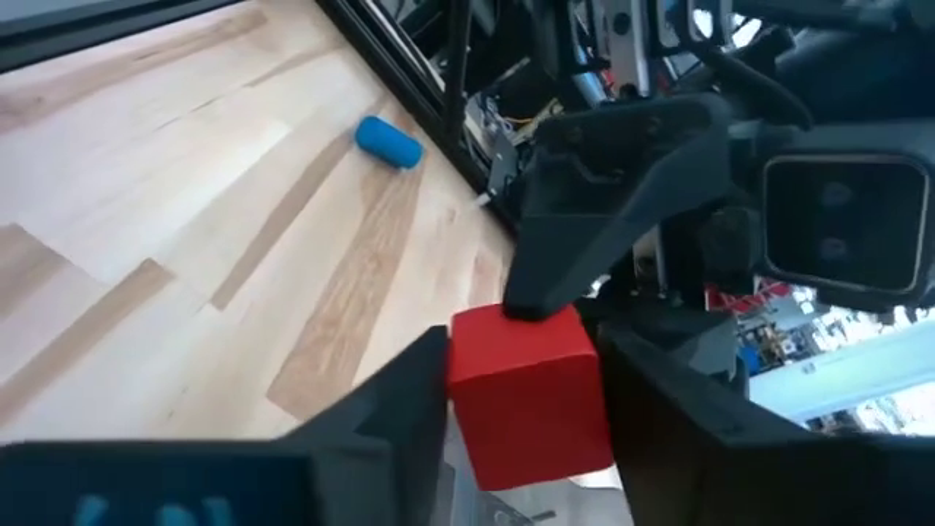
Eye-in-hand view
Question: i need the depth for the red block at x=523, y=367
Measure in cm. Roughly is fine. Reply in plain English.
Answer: The camera is separated from the red block at x=523, y=367 by 9 cm.

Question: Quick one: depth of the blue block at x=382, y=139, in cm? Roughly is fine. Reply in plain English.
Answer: The blue block at x=382, y=139 sits 44 cm from the camera.

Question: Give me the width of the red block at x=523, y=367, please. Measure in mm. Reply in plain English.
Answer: The estimated width of the red block at x=523, y=367 is 28 mm.

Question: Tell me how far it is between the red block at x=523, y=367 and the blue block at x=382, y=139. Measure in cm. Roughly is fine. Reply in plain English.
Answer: A straight line from the red block at x=523, y=367 to the blue block at x=382, y=139 would be 39 cm long.

